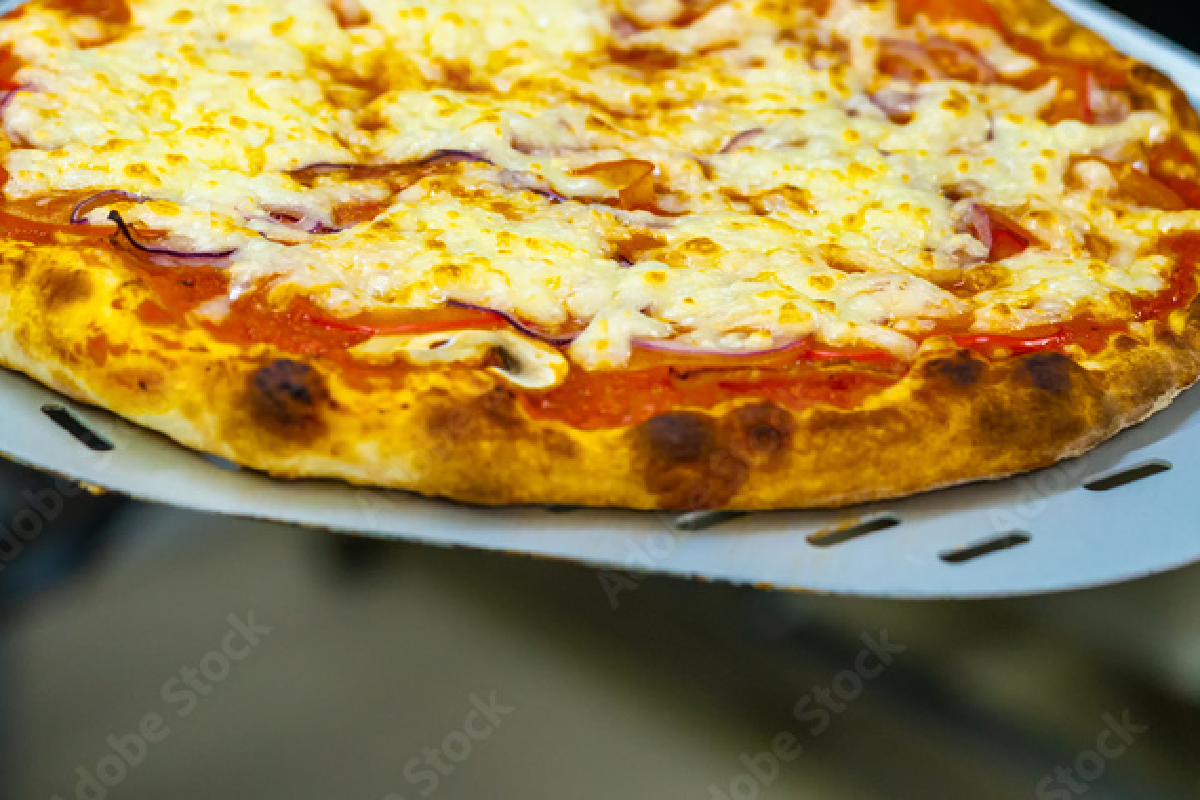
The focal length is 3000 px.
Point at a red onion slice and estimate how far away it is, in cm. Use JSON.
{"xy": [376, 168], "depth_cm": 66.2}
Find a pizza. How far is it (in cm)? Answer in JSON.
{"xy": [572, 199], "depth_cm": 66.0}
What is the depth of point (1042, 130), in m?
0.708
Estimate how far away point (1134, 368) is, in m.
0.625
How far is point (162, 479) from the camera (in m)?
0.589
